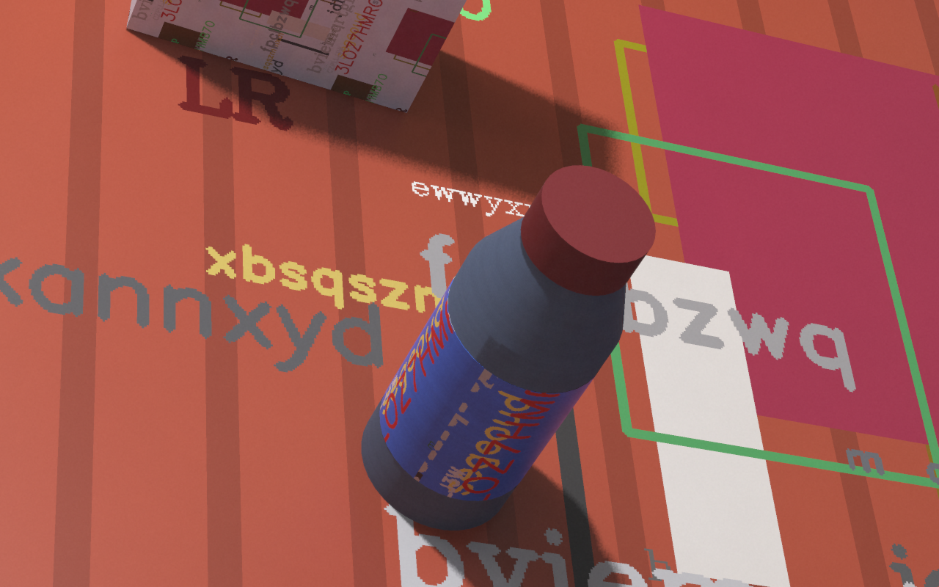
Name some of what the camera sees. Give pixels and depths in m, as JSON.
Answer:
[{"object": "bottle", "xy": [508, 351], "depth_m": 0.557}]

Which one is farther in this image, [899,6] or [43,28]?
[899,6]

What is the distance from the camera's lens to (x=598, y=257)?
538 millimetres

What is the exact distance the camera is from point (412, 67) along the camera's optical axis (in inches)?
27.18

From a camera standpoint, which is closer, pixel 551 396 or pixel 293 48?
pixel 551 396

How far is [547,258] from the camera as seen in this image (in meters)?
0.54

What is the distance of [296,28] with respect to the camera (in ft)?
2.23

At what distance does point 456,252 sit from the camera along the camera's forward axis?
0.68 m

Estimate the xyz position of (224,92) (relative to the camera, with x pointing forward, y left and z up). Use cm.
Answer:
(68.2, 7.3, 6.0)

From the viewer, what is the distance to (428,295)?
662mm

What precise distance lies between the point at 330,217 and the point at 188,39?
72 millimetres

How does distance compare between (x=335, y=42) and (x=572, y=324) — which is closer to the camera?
(x=572, y=324)

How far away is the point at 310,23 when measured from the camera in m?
0.68

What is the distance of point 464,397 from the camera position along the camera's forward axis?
57.3cm

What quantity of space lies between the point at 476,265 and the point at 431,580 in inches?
3.59

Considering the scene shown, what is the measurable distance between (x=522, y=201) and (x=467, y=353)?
0.472 ft

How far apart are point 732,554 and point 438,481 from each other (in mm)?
99

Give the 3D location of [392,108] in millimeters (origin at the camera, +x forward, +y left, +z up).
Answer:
(703, 24, 57)
